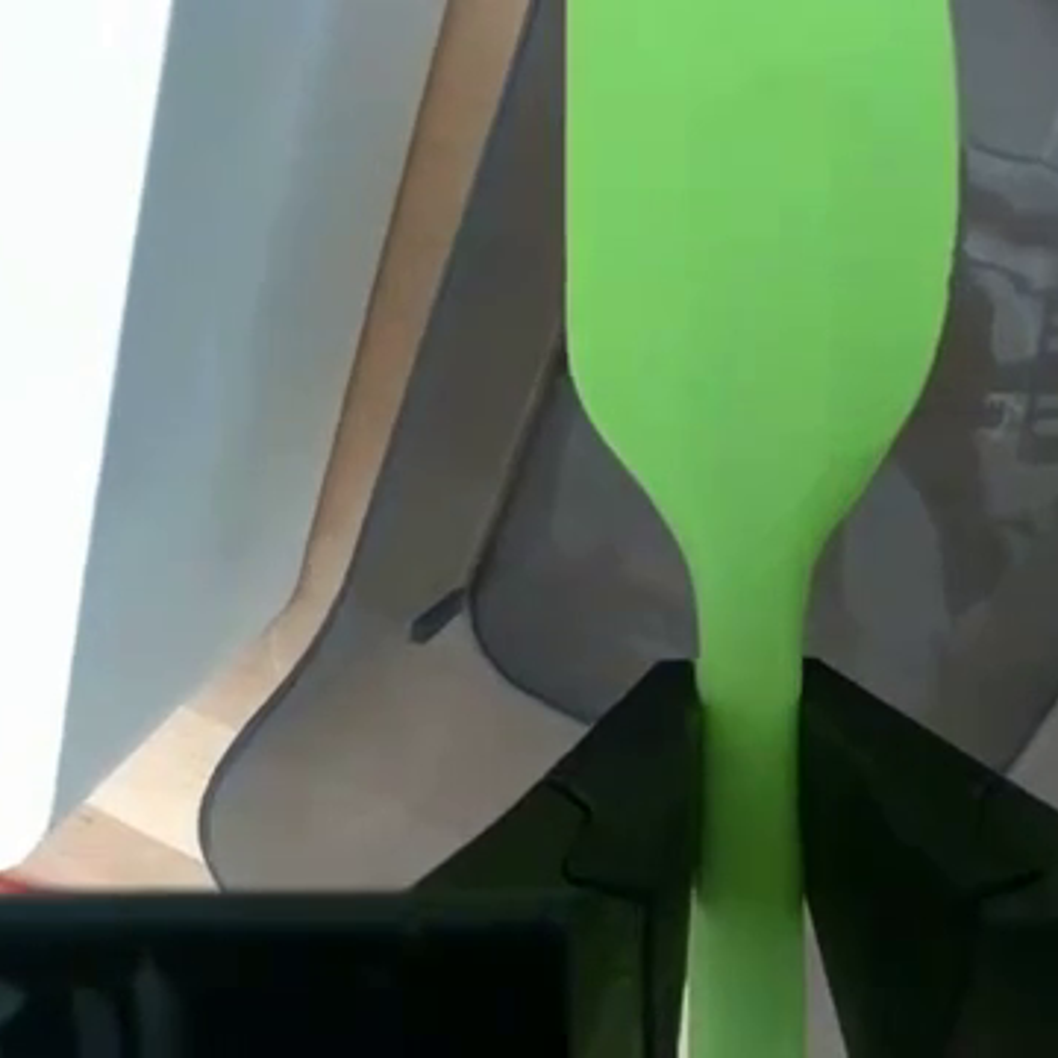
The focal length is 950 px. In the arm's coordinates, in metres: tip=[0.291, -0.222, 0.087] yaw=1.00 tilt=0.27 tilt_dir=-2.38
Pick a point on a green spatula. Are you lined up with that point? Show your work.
Green spatula: pixel (756, 268)
Spot straight below the gripper: (737, 703)
Error right in the picture ≈ 0.002 m
Error up in the picture ≈ 0.047 m
Picture right, in the arm's axes = (cos(yaw), sin(yaw)) = (cos(1.00), sin(1.00)) = (0.540, 0.841)
Picture up, in the arm's axes = (-sin(yaw), cos(yaw)) = (-0.841, 0.540)
Move = error right · picture right + error up · picture up = 0.002 · (0.540, 0.841) + 0.047 · (-0.841, 0.540) = (-0.038, 0.027) m
Target = tip + move = (0.291, -0.222) + (-0.038, 0.027) = (0.253, -0.195) m
Length of the move = √((-0.038)² + 0.027²) = 0.047 m
Lined up (within 0.02 m)? 0.047 ≥ 0.02, so no
